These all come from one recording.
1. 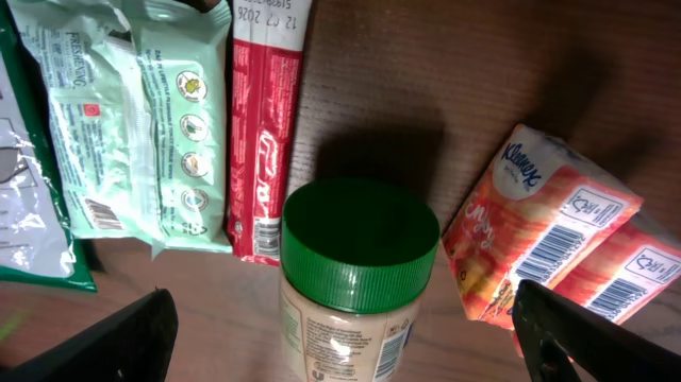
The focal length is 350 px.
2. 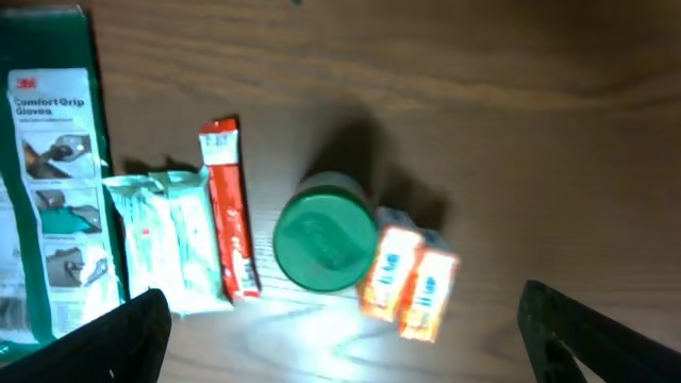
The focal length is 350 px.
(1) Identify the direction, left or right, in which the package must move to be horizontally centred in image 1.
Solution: Left
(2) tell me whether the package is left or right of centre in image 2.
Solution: Left
